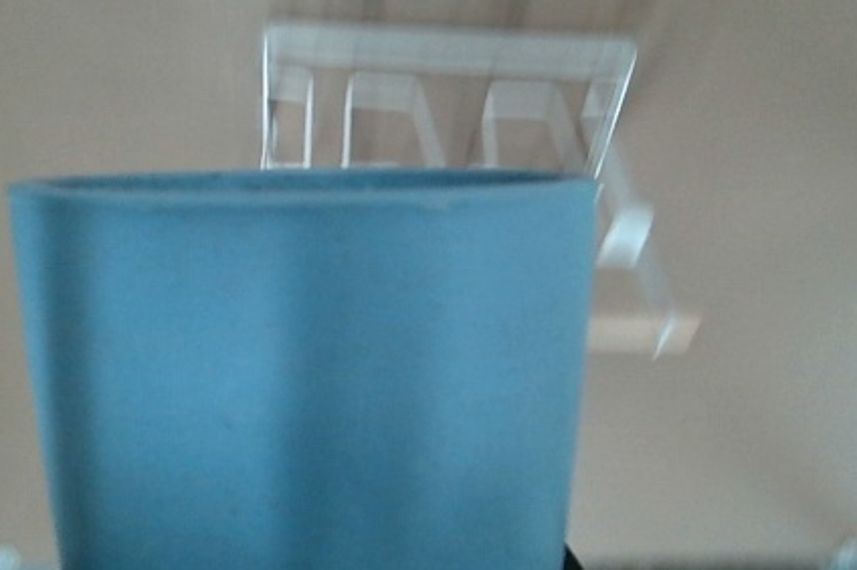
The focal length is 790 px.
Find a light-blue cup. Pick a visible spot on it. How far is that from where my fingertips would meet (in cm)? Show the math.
Where the fingertips would meet: pixel (335, 557), depth ≈ 16.4 cm
Light-blue cup: pixel (308, 378), depth ≈ 8.1 cm
Ahead = object depth − fingertip depth = 8.1 − 16.4 = -8.3 cm
Right of the fingertips ≈ 0.2 cm
Down from the fingertips ≈ -5.0 cm
Total distance = √(ahead² + right² + down²) = √((-8.3)² + 0.2² + (-5.0)²) = 9.7 cm
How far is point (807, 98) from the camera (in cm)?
51.6
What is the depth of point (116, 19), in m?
0.465
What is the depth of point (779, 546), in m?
1.010
